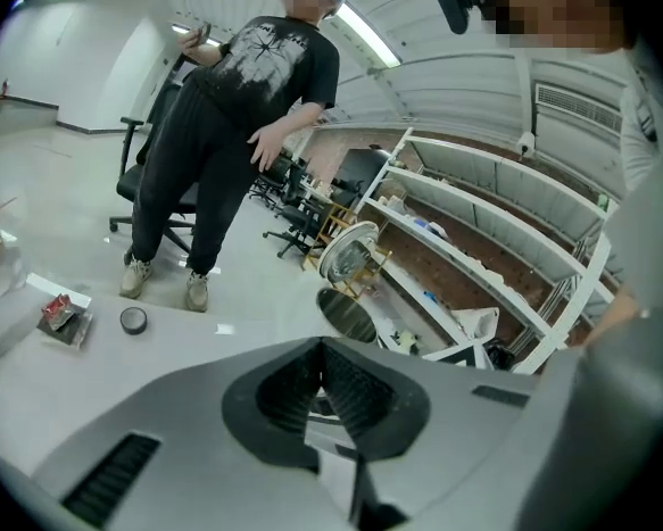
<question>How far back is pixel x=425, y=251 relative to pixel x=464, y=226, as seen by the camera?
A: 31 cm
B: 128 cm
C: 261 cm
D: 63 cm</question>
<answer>A</answer>
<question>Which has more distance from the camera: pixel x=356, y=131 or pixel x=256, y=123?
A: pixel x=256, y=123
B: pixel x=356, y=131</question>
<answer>B</answer>
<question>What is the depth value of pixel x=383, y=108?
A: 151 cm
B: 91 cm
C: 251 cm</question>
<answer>C</answer>
